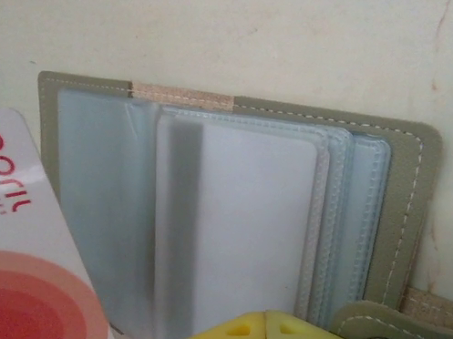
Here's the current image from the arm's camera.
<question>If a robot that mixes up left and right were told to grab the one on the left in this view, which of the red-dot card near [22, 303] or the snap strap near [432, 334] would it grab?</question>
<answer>the snap strap</answer>
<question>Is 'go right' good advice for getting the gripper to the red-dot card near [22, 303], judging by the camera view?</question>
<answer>no</answer>
